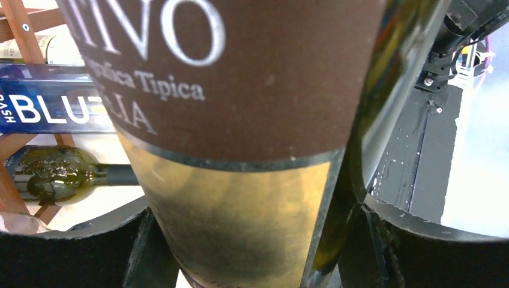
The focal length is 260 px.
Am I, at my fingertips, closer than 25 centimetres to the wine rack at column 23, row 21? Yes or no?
no
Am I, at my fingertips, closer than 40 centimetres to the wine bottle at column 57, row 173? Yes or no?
yes
